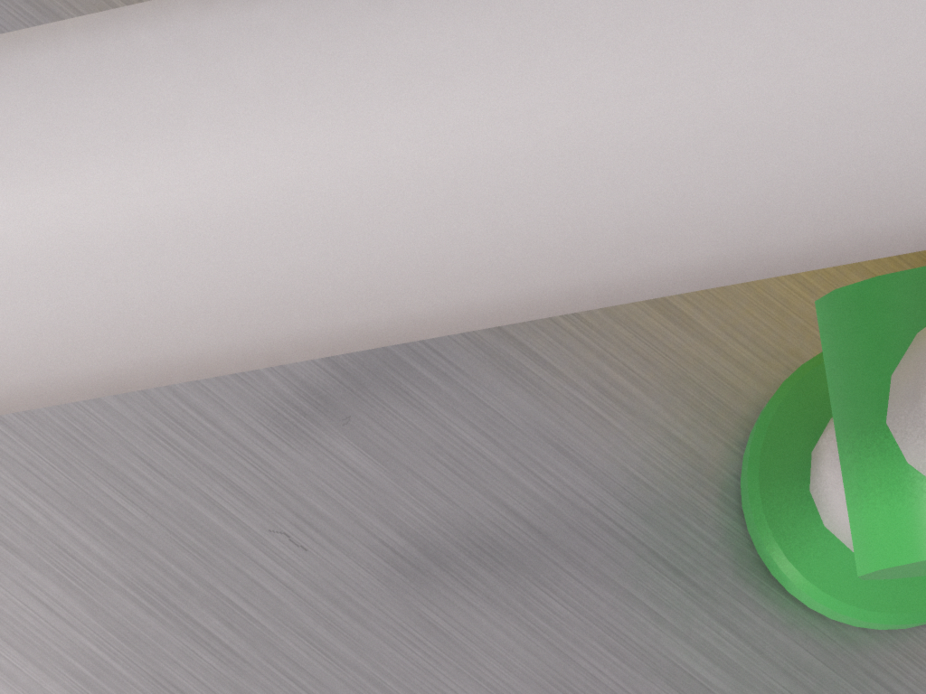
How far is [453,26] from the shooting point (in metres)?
0.455

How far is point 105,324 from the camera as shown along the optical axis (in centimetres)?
48.1

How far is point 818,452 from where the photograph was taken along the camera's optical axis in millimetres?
1098

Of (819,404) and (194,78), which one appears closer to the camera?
(194,78)

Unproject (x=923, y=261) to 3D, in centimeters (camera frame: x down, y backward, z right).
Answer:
(-3.5, -117.0, 18.7)

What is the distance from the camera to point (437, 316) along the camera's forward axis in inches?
18.72

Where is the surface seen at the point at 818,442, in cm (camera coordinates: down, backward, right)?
(3.7, -111.1, 13.7)

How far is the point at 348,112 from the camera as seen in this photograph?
45.8 centimetres

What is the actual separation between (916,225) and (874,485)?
0.499 meters

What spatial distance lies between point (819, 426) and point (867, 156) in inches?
27.25

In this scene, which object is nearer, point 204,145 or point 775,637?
point 204,145

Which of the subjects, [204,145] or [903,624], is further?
[903,624]

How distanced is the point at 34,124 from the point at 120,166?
0.059ft

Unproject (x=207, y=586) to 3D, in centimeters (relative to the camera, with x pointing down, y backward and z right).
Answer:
(9.6, -114.8, -10.2)

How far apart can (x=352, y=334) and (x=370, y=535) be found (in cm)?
67.4

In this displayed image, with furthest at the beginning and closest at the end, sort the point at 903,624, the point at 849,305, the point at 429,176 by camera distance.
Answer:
1. the point at 903,624
2. the point at 849,305
3. the point at 429,176

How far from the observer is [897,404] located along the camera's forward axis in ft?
3.027

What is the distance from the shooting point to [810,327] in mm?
1165

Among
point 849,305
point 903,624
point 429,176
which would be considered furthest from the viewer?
point 903,624

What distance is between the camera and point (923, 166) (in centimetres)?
43.8

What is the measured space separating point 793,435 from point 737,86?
0.694m

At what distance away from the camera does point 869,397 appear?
94.2 cm

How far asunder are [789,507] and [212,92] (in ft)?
2.234
